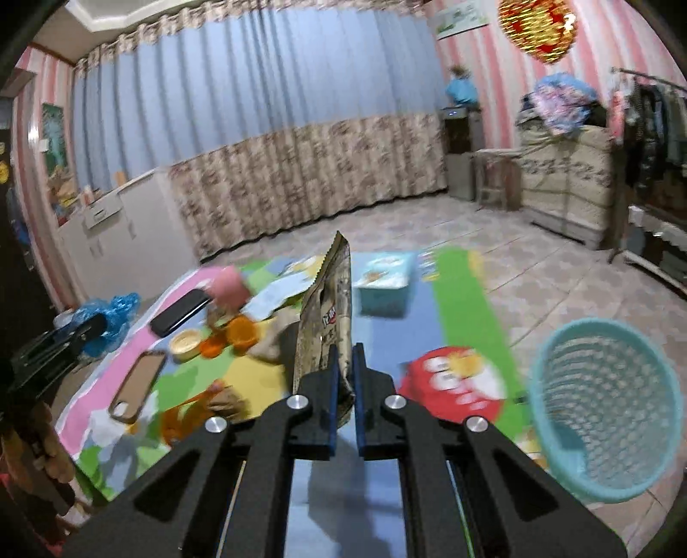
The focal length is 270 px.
I'm about to grab the tissue box. How wide is it? Use meters. Tell me briefly.
Answer: Best guess: 0.073 metres.
distance camera the tissue box
Use meters. Answer in a sentence.
Answer: It's 0.361 metres away.
